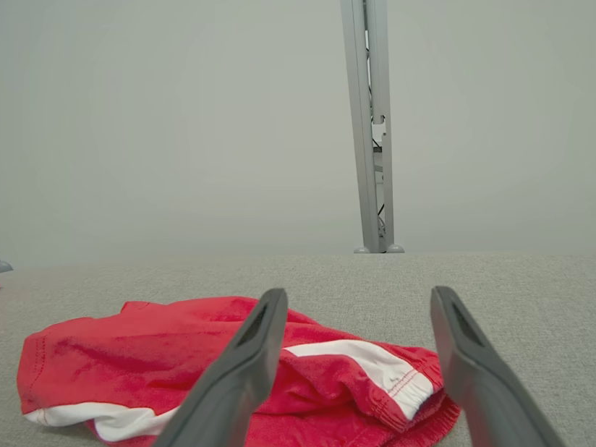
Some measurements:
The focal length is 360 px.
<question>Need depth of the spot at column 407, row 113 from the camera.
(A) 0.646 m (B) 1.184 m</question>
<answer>(A) 0.646 m</answer>
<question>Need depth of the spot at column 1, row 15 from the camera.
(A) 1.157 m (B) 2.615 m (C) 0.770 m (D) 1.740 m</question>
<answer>(C) 0.770 m</answer>
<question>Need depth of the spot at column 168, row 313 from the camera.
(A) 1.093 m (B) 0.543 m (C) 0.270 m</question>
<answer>(C) 0.270 m</answer>
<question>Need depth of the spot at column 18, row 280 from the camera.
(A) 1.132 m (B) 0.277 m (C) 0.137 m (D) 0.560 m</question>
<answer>(D) 0.560 m</answer>
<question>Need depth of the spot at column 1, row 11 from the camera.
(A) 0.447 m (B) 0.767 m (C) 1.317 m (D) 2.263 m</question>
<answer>(B) 0.767 m</answer>
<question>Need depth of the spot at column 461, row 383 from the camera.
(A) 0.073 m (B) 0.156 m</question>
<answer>(A) 0.073 m</answer>
